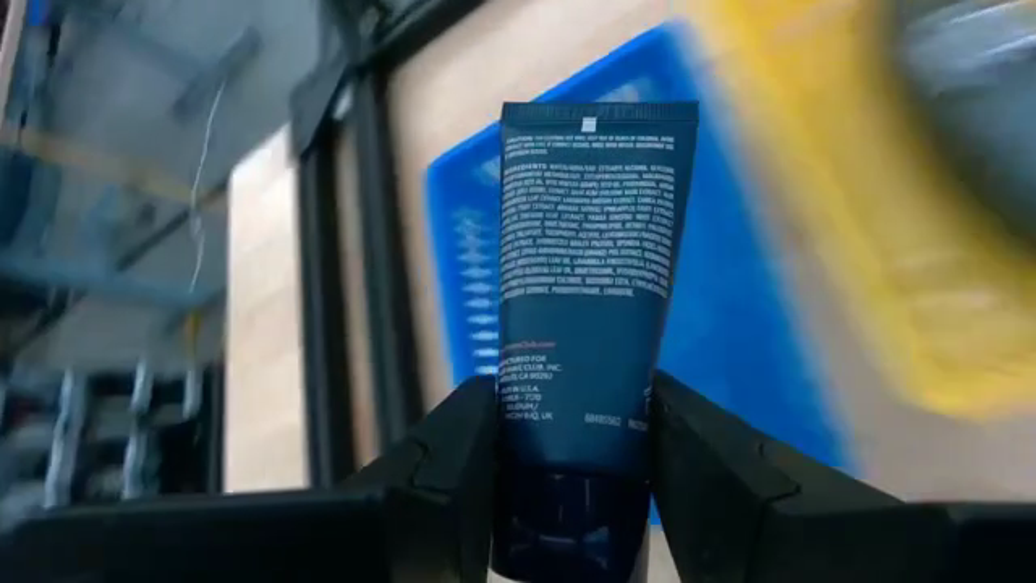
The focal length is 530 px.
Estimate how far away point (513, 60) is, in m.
0.306
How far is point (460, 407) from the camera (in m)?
0.086
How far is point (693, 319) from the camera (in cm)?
21.8
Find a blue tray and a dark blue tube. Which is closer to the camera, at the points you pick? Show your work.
Blue tray: at (732, 348), depth ~ 20.8 cm
Dark blue tube: at (599, 156), depth ~ 8.8 cm
Compare the depths: 8.8 < 20.8
Closer to the camera: dark blue tube
